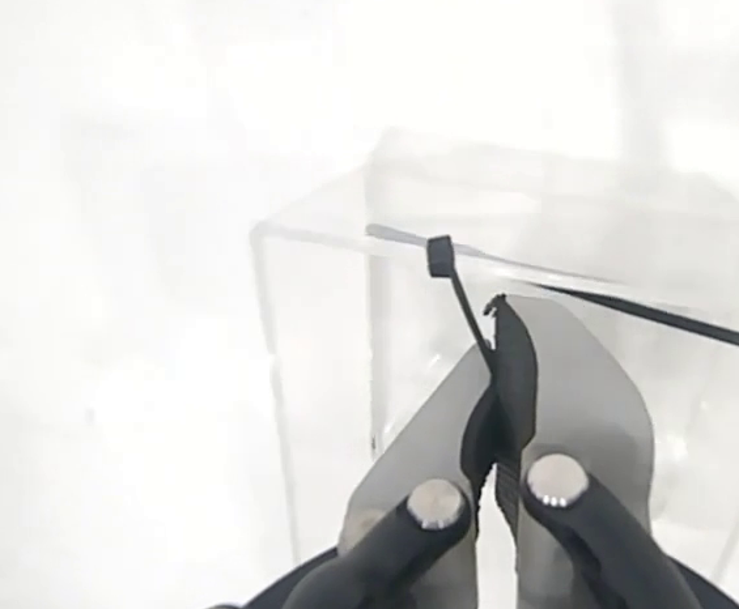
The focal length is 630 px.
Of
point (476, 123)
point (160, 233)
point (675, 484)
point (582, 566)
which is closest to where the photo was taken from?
point (582, 566)

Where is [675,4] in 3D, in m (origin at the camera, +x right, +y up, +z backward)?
(0.055, 0.053, -0.098)

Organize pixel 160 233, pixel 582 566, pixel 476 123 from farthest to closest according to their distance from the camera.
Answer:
pixel 160 233
pixel 476 123
pixel 582 566

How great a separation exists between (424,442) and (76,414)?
0.154 metres

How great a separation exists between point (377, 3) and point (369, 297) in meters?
0.064

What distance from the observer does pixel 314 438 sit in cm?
18.1

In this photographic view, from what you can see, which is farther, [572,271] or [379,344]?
[379,344]

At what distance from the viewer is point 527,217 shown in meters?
0.126

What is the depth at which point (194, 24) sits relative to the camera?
0.136 metres

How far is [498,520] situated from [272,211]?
0.355 feet

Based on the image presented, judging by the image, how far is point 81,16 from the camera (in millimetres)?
145

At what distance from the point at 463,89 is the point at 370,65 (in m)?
0.019

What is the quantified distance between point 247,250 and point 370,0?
2.59 inches

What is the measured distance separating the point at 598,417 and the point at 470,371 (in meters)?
0.029

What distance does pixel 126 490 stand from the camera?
0.226 m

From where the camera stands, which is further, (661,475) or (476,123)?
(661,475)

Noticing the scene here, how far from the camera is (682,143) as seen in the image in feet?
0.350

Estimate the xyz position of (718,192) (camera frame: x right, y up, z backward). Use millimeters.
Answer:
(71, 23, -108)

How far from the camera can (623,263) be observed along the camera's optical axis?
12.2 cm

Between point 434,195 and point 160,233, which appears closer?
point 434,195

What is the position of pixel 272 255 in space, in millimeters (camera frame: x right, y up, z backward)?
(-20, 12, -156)

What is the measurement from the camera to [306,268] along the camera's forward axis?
0.505 feet

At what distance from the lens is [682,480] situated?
0.141 meters
